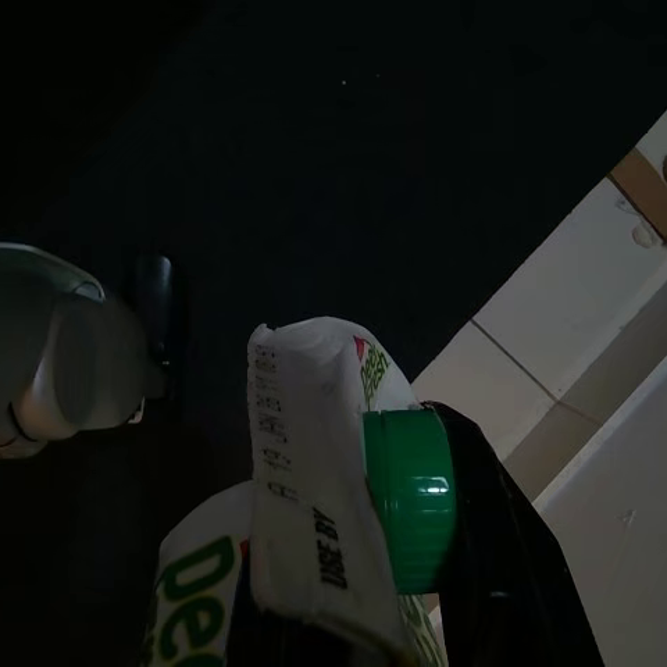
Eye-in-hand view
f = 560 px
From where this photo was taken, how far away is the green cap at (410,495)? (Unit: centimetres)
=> The depth is 7.0 cm.
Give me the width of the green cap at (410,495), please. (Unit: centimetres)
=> I'd estimate 1.0 cm.
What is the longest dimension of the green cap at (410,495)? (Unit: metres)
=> Maybe 0.023 m.
